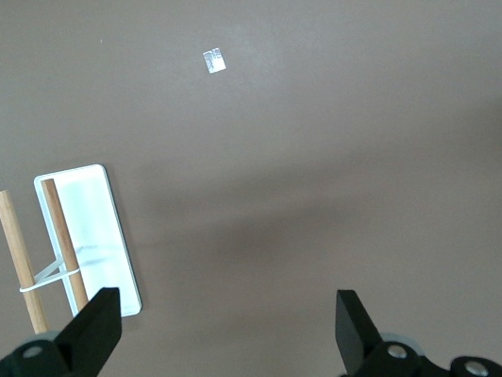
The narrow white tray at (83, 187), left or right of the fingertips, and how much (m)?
left: 0.240 m
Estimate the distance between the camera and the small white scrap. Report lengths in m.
0.510 m
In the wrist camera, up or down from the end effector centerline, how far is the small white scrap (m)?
up: 0.172 m
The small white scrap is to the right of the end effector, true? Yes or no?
no
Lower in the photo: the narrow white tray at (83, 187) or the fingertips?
the fingertips
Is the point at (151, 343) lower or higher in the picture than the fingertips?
lower
